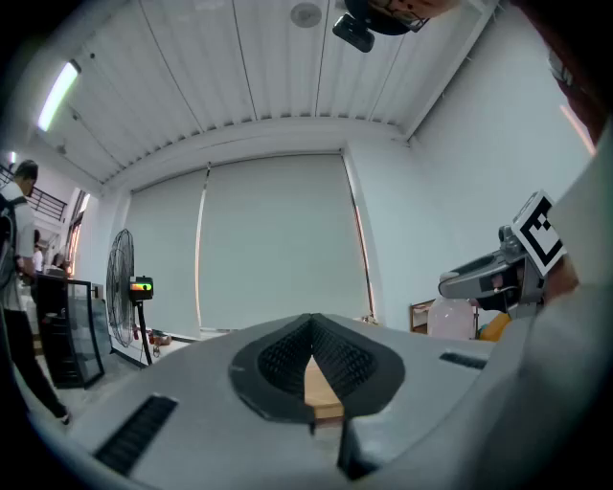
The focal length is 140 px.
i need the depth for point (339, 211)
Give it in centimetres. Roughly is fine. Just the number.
153
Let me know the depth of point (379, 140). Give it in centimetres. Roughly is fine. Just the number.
160
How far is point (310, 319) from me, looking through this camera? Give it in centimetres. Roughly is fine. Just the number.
10
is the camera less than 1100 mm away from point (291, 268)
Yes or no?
no
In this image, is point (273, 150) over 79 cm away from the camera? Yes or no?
yes
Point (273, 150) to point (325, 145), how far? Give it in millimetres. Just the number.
668
